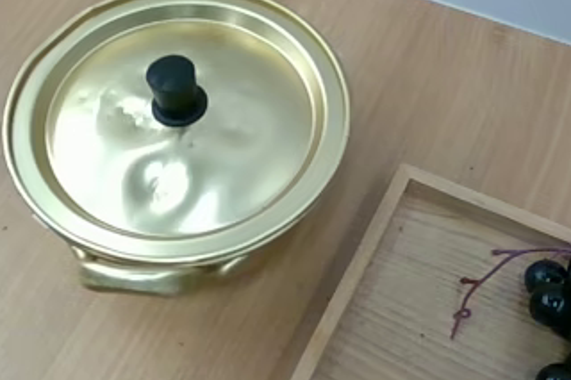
If this photo were flipped left-to-right, on which side would the lid appear, right or left?
(1) left
(2) right
2
A crop window starts centred on the image; to bring it closer to the lid, should it slide right or left?
(1) right
(2) left
2
